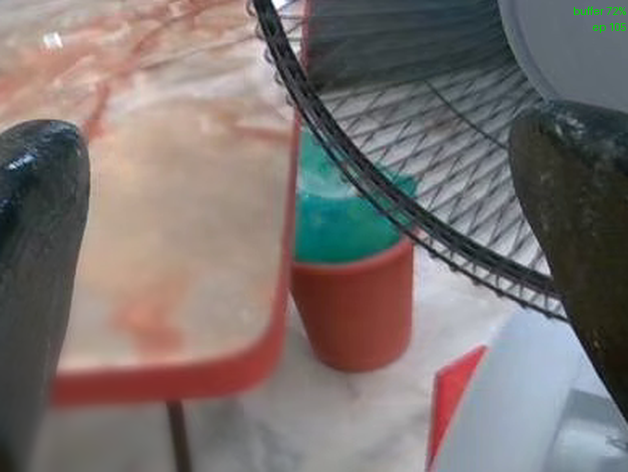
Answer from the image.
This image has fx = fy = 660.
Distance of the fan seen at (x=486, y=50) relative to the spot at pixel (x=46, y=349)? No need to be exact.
about 182 millimeters
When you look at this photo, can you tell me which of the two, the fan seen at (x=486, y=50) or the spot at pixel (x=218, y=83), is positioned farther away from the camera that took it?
the spot at pixel (x=218, y=83)
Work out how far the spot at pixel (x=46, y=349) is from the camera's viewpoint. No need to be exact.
about 74 millimeters
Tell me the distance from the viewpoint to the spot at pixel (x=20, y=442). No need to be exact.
about 67 millimeters
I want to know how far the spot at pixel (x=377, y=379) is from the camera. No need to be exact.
about 1041 millimeters
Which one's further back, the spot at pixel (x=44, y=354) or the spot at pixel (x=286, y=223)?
the spot at pixel (x=286, y=223)
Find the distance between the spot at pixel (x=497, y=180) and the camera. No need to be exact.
about 233 millimeters
